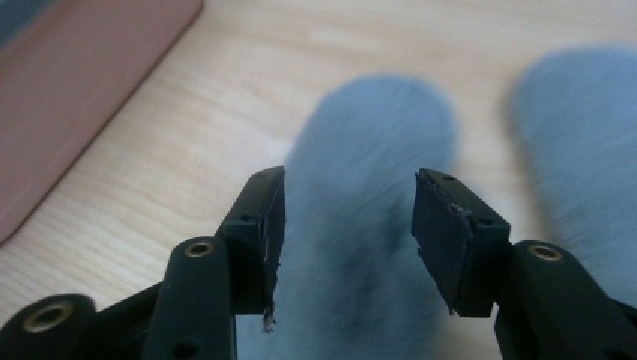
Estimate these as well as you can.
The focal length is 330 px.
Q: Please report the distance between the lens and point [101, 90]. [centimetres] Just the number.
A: 21.0
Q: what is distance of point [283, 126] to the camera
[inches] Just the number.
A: 8.1
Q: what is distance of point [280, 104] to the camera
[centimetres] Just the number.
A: 21.4
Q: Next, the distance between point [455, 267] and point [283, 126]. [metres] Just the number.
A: 0.153
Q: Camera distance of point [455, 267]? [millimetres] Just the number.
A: 72
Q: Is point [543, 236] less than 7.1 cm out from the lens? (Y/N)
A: N
